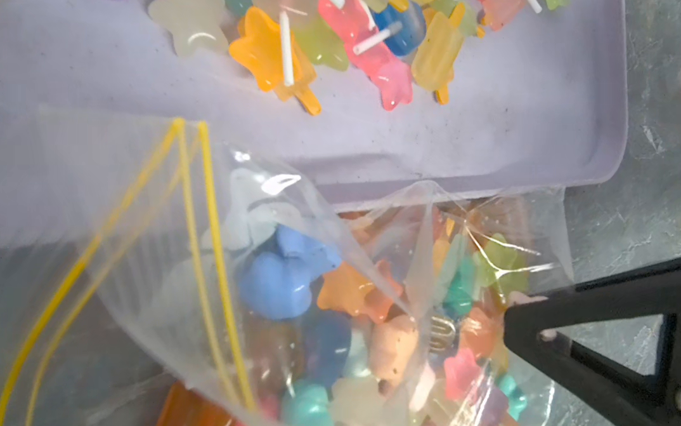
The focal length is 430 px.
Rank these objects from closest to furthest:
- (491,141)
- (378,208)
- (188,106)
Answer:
(188,106) → (378,208) → (491,141)

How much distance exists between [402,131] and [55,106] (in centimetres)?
11.3

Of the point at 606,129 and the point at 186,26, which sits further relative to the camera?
the point at 606,129

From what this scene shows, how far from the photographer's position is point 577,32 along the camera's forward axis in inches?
9.41

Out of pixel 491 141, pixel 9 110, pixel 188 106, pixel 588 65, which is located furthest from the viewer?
pixel 588 65

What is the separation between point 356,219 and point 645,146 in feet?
0.810

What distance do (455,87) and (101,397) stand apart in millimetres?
169

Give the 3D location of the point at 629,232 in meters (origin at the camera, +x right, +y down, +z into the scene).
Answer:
(0.197, 0.012, 0.274)

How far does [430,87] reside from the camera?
176mm

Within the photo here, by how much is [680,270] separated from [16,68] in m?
0.192

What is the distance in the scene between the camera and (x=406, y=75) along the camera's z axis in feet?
0.563

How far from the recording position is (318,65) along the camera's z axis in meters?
0.157

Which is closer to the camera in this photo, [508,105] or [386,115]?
[386,115]

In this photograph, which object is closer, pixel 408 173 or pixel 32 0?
pixel 32 0

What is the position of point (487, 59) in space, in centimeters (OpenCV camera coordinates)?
(6.9, -6.6, 20.1)

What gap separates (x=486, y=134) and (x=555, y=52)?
0.071 m

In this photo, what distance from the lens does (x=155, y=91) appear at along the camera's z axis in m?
0.130

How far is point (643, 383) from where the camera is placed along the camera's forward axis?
13.6 centimetres

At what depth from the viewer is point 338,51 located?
15.1cm

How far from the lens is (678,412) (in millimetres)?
115

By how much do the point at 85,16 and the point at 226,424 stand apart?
110 millimetres

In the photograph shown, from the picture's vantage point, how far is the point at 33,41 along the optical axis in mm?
117

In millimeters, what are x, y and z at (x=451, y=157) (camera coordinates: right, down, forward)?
(50, -22, 188)
